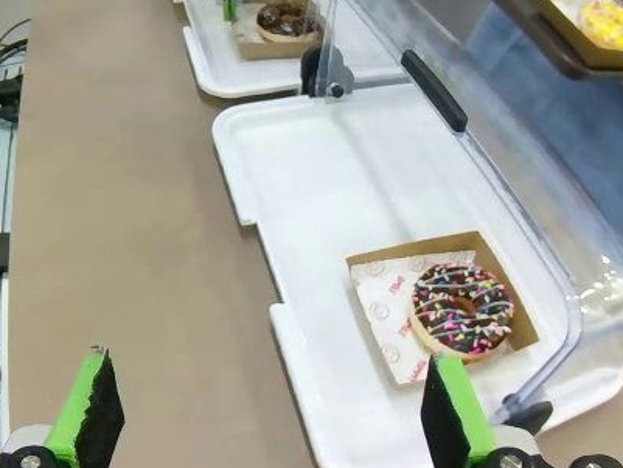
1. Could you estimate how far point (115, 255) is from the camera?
0.532 meters
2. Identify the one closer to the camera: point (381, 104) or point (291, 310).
point (291, 310)
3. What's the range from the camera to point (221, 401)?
0.447 meters
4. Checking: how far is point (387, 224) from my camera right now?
0.579 meters
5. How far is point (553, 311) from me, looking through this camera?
0.522 meters
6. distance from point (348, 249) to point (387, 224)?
0.054 meters
